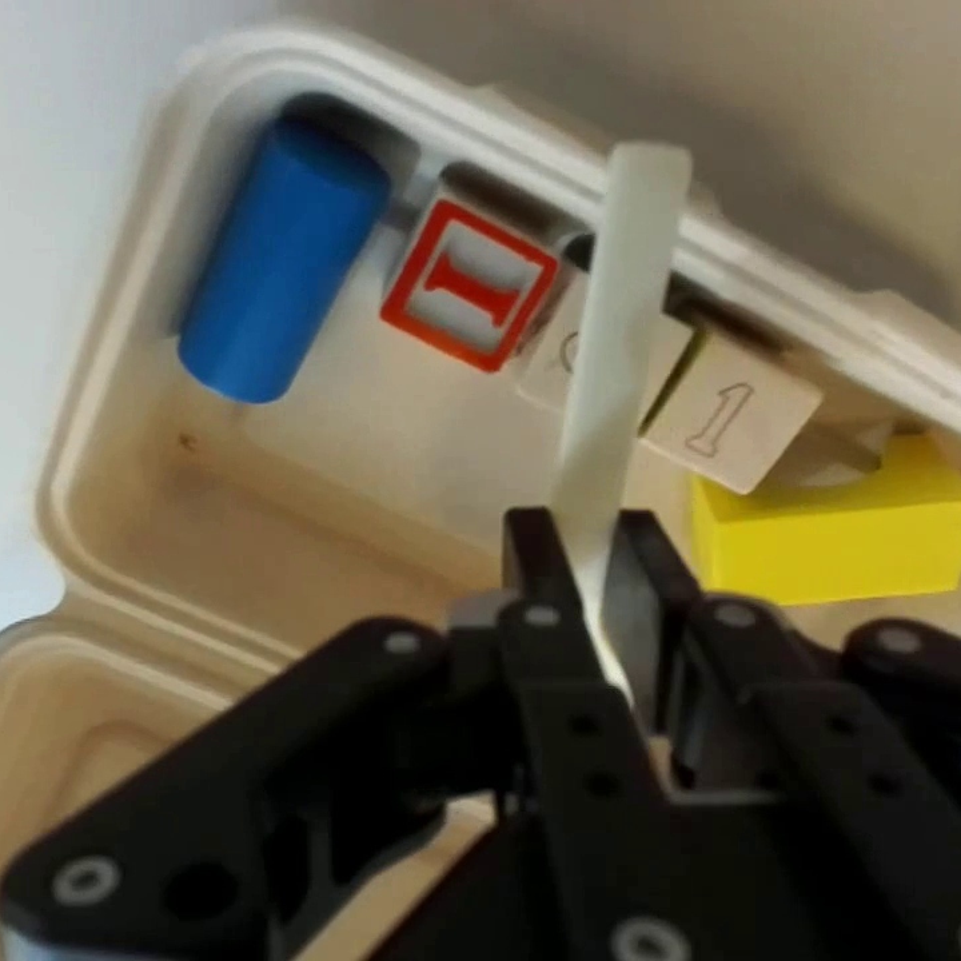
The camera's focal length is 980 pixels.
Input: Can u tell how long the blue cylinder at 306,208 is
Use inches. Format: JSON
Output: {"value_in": 2.6}
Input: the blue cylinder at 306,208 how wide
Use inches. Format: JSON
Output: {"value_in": 1.2}
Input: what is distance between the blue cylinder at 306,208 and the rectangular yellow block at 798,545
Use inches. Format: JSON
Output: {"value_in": 5.6}
